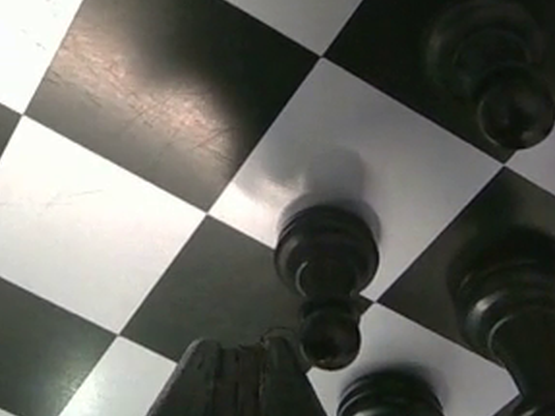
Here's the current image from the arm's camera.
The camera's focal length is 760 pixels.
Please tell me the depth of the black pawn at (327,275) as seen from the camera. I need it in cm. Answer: 11.3
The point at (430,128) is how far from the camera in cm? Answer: 10.8
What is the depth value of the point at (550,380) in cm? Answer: 10.7
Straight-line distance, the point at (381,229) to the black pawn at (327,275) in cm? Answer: 1.3
